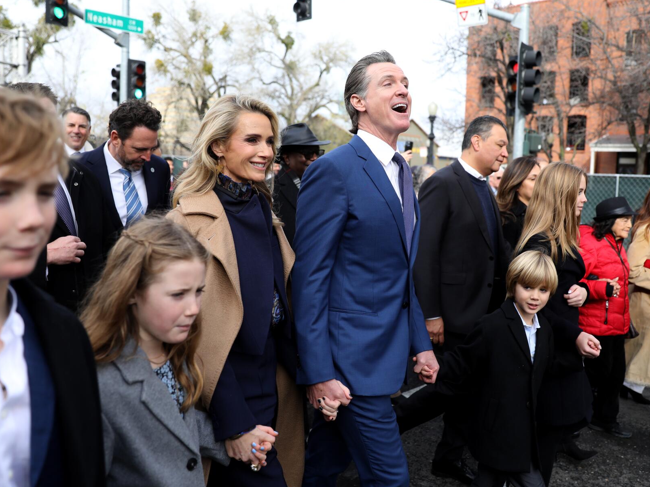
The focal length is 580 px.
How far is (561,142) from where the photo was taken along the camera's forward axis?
29109mm

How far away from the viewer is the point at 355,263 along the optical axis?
8.78 feet

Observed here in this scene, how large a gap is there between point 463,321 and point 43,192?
124 inches

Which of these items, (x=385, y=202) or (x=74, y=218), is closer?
(x=385, y=202)

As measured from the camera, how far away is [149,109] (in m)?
4.33

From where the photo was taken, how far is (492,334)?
313 centimetres

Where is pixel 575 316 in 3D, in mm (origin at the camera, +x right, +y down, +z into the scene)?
(1632, 477, 3832)

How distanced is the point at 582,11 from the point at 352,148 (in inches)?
1199

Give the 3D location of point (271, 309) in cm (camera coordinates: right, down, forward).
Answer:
(-22, 28, 243)

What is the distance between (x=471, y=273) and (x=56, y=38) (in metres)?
32.9

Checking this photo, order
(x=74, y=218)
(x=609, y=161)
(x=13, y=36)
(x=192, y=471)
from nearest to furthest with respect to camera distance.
(x=192, y=471)
(x=74, y=218)
(x=13, y=36)
(x=609, y=161)

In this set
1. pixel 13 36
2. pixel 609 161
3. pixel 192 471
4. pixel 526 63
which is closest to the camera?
pixel 192 471

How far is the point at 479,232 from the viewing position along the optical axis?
154 inches

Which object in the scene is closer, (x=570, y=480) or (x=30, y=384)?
(x=30, y=384)

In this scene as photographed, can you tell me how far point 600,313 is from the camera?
4.38 metres

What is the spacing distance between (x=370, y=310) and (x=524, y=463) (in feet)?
3.80

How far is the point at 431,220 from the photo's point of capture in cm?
391

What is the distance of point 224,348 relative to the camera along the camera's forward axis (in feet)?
7.29

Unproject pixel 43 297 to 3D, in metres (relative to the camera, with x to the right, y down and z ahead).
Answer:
(-0.63, 0.12, 1.31)

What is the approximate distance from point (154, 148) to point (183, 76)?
116 ft

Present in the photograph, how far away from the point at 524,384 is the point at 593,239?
1.92 meters

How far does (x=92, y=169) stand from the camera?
429cm

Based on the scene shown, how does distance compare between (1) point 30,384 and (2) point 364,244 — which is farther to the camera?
(2) point 364,244
